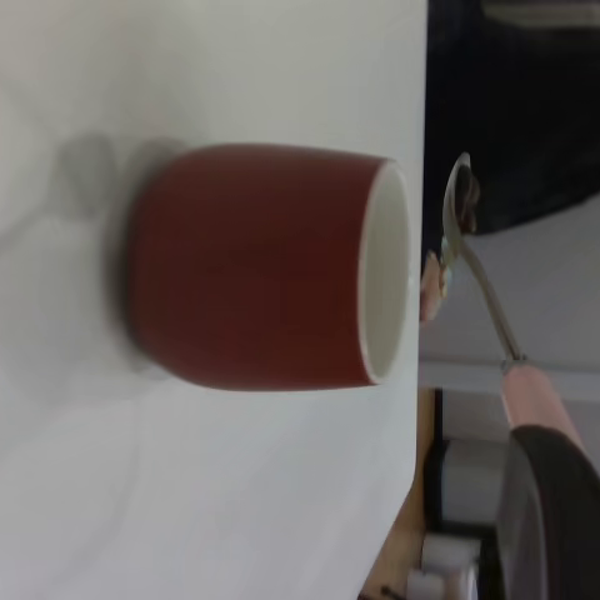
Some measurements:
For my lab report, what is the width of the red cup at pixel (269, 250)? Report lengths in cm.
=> 11.1
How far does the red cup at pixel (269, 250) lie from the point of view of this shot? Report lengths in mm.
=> 250
